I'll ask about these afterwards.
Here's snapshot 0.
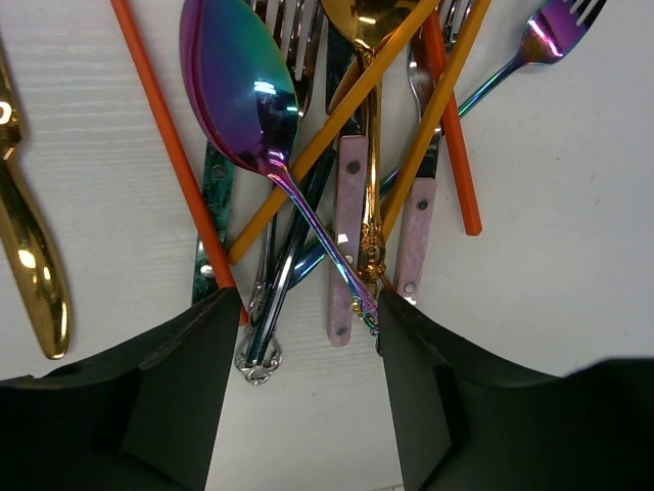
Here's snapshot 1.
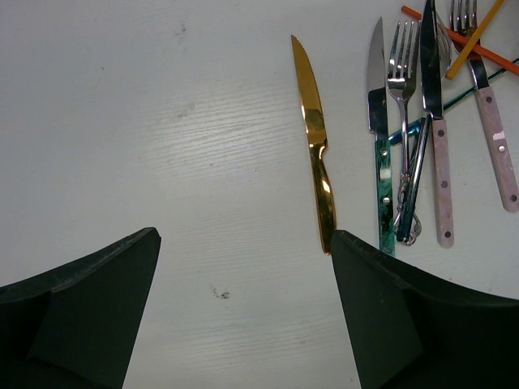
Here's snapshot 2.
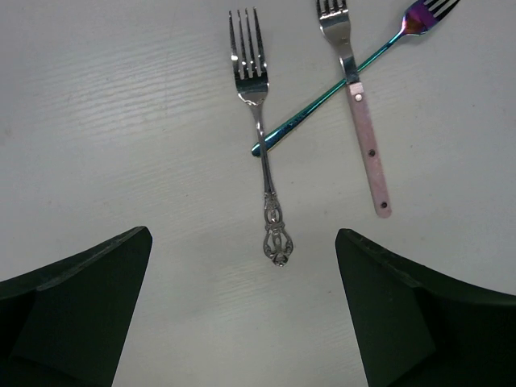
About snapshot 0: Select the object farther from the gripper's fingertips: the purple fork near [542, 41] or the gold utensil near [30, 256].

purple fork

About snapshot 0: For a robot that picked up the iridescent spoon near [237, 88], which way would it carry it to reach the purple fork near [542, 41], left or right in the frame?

right

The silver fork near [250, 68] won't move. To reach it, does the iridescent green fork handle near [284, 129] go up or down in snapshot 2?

up

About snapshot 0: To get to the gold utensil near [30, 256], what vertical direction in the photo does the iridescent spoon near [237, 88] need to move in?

down

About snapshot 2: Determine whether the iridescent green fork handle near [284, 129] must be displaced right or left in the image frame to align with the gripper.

left

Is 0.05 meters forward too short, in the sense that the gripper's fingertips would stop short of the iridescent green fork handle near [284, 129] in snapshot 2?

yes

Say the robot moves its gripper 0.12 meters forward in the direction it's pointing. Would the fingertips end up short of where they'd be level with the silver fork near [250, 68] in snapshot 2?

yes

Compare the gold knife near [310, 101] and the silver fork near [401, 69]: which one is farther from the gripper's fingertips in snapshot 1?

silver fork

